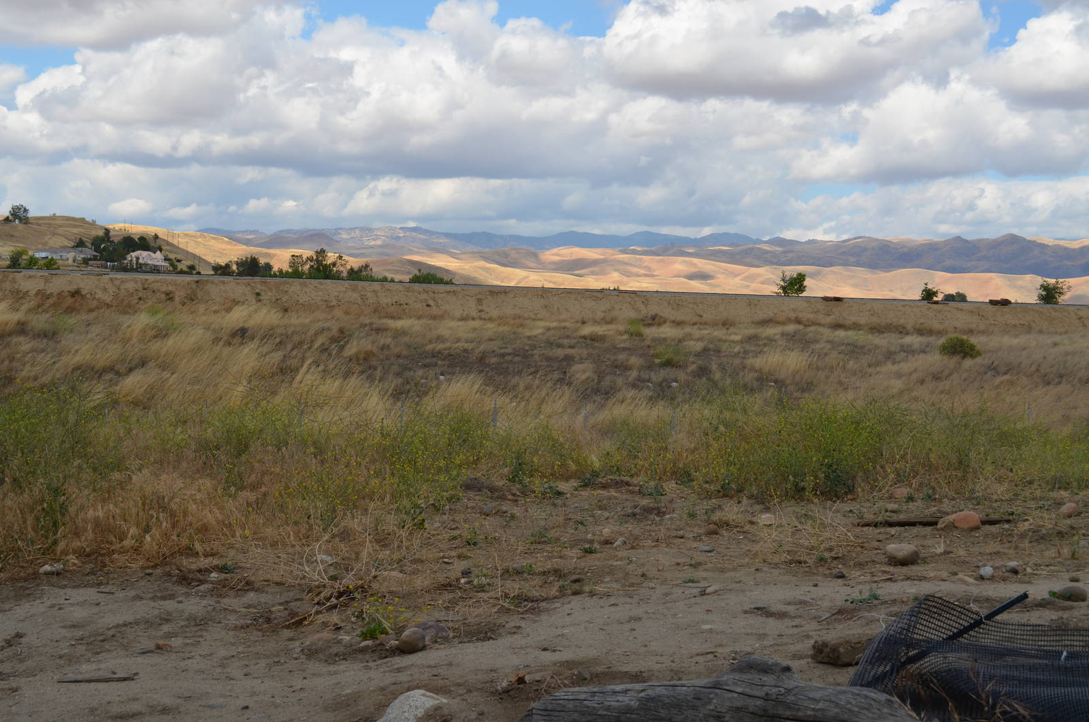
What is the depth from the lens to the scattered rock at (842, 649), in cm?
558.0
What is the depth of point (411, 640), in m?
5.522
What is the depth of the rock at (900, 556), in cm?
765.0
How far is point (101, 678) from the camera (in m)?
5.072
